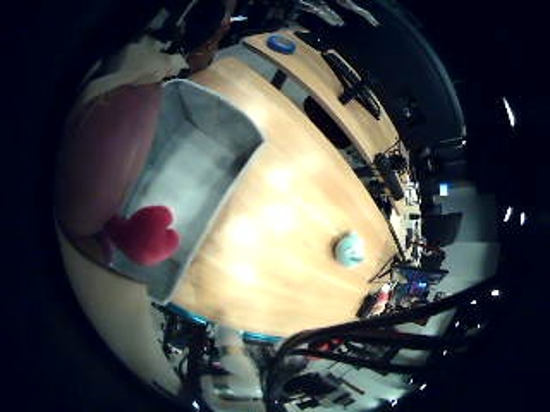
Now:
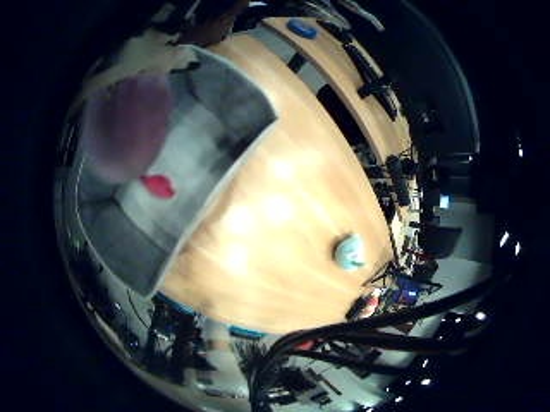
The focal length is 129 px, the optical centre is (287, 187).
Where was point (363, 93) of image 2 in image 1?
[344, 99]
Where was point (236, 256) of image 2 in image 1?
[242, 263]
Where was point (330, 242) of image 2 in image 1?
[329, 242]
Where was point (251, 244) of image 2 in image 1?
[255, 251]
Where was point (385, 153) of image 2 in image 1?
[372, 152]
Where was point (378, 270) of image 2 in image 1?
[384, 265]
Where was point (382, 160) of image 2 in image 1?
[370, 159]
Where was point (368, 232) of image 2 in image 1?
[367, 229]
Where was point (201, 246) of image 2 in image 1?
[210, 256]
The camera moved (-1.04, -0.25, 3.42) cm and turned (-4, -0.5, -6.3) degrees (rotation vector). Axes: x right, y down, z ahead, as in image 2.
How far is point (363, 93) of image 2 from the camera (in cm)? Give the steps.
In image 1: (344, 99)
Lens distortion: too large to triangulate
Estimated depth ≈ 35.4 cm
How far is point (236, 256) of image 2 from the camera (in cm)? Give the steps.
In image 1: (242, 263)
Lens distortion: too large to triangulate
Estimated depth ≈ 28.2 cm
